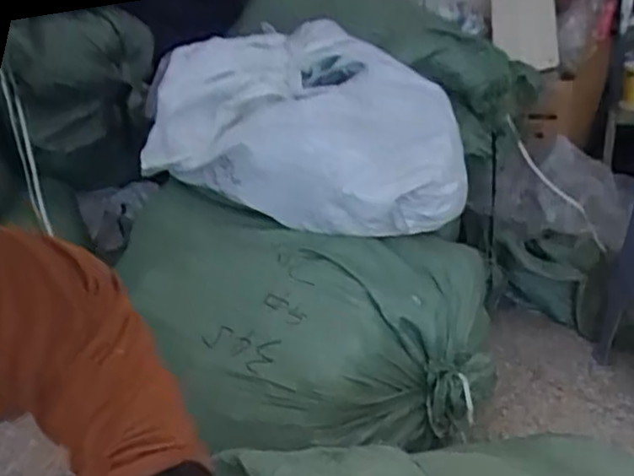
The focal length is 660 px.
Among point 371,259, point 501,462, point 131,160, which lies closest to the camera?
point 501,462

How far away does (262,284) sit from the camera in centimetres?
110.9

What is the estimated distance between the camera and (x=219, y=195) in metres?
1.312

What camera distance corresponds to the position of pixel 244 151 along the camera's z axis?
1269 millimetres

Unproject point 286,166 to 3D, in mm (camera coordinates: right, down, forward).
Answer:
(-55, -128, 1197)

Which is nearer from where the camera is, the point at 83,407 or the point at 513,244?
the point at 83,407

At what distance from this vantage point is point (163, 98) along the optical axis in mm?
1360

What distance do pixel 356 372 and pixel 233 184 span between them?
45.3 cm

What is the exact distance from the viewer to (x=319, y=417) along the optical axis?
3.285 ft

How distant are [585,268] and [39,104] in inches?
50.18

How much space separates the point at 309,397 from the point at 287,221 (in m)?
0.353

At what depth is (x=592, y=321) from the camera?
1.476 meters

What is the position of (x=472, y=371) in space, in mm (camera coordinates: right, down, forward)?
(255, 219, 1088)

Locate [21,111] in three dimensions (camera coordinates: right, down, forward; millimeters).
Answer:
(-638, -272, 1434)

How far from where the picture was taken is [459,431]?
1086 millimetres

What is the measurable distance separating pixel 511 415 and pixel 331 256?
481 mm

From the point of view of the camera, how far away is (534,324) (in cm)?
155.0

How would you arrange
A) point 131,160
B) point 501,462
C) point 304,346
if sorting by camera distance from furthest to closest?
point 131,160
point 304,346
point 501,462

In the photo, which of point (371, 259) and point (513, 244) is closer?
point (371, 259)

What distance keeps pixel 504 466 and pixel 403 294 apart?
35.8 cm

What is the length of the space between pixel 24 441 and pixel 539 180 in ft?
4.177

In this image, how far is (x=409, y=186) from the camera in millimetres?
1178

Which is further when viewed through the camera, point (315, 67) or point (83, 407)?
point (315, 67)
